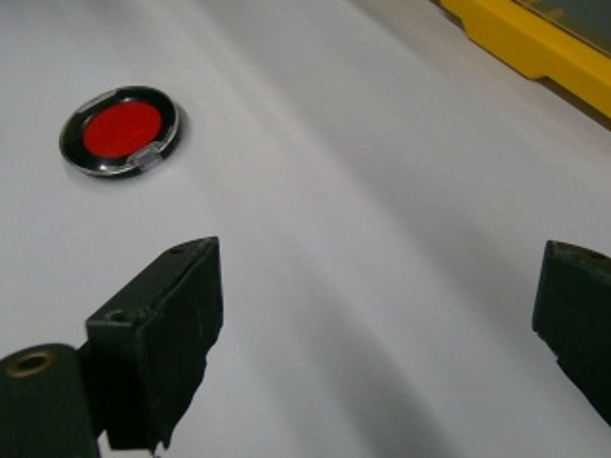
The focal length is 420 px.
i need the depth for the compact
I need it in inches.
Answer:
8.5 inches
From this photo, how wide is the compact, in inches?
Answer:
2.4 inches
